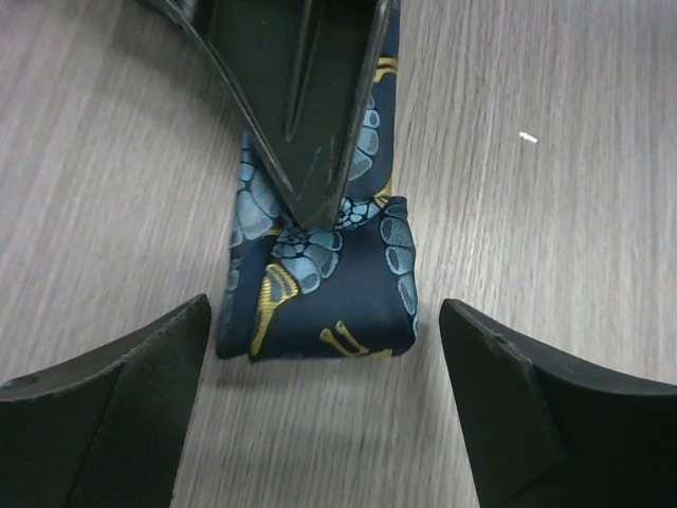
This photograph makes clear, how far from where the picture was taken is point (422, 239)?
0.170m

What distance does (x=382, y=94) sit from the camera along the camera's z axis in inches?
5.91

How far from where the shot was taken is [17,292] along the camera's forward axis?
0.479 ft

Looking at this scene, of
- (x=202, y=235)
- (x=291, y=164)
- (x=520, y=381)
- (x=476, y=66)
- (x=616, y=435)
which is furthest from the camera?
(x=476, y=66)

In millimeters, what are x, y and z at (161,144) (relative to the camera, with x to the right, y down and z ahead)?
(-71, -45, 165)

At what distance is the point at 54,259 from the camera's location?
0.493ft

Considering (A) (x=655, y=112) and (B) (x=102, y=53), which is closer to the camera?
(B) (x=102, y=53)

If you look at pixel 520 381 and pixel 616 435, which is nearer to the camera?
pixel 616 435

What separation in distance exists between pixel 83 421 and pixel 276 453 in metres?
0.087

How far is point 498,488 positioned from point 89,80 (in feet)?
0.663

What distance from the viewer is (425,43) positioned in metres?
0.192

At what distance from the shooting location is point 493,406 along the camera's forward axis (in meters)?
0.105

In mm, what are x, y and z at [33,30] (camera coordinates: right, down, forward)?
(-126, -93, 169)

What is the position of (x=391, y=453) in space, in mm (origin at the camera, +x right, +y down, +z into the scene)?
(19, 72, 150)

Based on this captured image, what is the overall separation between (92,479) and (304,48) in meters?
0.125

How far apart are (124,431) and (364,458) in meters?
0.090

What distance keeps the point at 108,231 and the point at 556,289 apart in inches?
7.11

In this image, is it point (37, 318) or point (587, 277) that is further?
point (587, 277)

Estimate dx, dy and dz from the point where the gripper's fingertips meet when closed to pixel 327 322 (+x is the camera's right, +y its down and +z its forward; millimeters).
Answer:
(0, 1, -27)

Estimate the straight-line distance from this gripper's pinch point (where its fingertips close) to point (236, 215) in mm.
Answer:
49

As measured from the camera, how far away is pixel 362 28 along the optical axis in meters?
0.127

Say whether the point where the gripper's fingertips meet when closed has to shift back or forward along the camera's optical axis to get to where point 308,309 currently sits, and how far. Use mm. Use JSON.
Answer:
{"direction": "back", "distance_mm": 26}

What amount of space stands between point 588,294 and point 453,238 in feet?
0.207

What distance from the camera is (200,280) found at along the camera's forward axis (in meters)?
0.155

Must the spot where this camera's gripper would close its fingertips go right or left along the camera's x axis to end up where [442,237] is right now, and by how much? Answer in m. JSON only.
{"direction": "right", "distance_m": 0.046}

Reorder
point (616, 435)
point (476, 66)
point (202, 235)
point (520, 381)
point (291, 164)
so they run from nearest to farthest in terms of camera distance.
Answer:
1. point (616, 435)
2. point (520, 381)
3. point (291, 164)
4. point (202, 235)
5. point (476, 66)

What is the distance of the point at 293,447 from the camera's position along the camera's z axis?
0.481 feet
